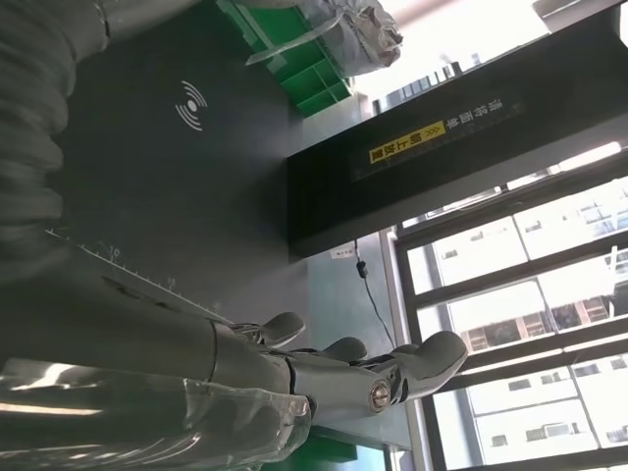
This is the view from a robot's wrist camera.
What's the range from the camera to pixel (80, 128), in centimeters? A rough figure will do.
30

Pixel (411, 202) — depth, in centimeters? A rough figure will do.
44

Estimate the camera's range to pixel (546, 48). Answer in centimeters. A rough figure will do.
43

